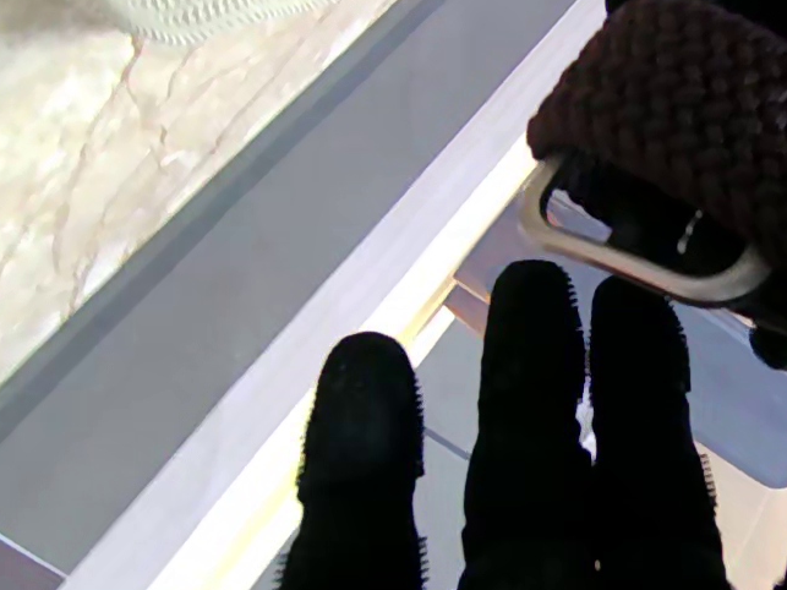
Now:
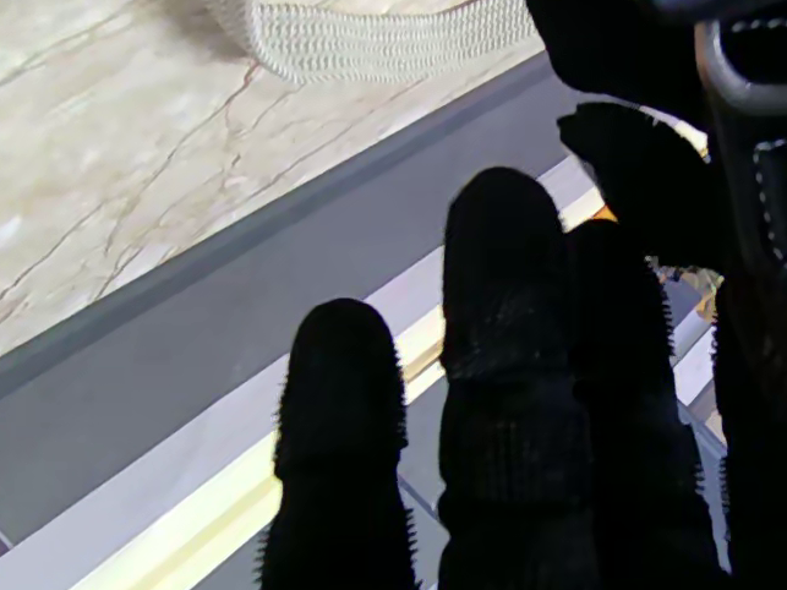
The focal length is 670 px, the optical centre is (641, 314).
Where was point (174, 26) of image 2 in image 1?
[14, 8]
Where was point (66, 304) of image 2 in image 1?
[39, 327]
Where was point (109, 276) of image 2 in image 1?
[73, 288]
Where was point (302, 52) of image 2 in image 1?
[183, 2]
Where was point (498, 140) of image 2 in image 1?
[455, 40]
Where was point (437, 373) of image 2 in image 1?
[446, 318]
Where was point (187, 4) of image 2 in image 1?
out of view
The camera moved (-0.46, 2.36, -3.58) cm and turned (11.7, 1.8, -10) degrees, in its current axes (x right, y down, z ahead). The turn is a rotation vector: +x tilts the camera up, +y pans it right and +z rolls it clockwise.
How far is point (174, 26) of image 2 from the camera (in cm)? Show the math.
Same point in image 1: (14, 8)
Lens distortion: too large to triangulate
Estimated depth: about 23.6 cm
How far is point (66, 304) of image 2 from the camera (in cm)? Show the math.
Same point in image 1: (39, 327)
Lens distortion: too large to triangulate
Estimated depth: about 34.3 cm
